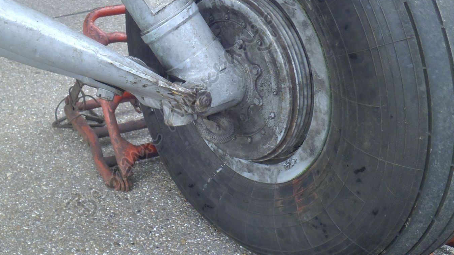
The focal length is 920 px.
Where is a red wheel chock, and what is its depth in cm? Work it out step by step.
Location: (110, 126)
Opposite edges: (92, 10), (119, 189)
Size in pixels = sqrt((119 - 92)^2 + (189 - 10)^2) = 181 px
True size: about 39.1 cm
Depth = focal length * true size / size in pixels = 920 * 39.1 / 181 = 198.7 cm
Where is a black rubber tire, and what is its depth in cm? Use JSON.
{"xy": [370, 44], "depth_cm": 157.5}
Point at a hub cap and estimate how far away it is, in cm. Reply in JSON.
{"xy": [267, 71], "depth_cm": 170.1}
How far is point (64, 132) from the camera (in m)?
2.097
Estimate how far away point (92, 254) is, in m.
1.785
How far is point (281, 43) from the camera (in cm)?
167.5
